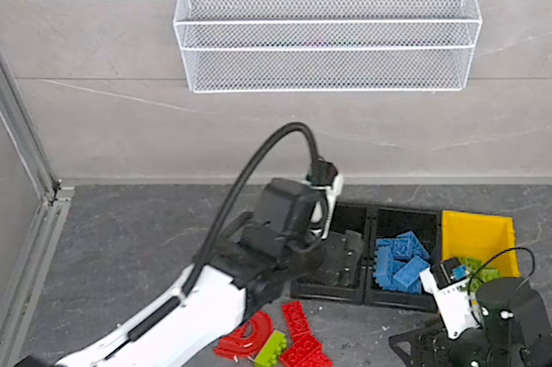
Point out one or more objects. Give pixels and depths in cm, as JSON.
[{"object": "white wire mesh basket", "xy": [270, 32], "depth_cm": 91.9}, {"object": "green lego beside arch", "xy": [274, 346], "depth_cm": 97.1}]
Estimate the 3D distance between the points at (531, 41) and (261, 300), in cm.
70.1
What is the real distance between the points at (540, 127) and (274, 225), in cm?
72.3
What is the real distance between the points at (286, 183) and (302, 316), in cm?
40.0
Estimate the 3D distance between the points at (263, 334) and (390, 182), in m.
0.434
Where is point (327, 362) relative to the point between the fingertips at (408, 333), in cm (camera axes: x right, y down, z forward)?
-10.9, 6.4, 12.1
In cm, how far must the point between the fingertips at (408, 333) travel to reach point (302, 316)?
22.8
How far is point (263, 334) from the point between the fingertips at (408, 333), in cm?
25.8
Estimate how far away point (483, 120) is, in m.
1.162
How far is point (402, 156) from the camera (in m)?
1.219
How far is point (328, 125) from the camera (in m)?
1.167
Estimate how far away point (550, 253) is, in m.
1.129
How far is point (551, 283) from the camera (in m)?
1.084
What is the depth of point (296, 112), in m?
1.143
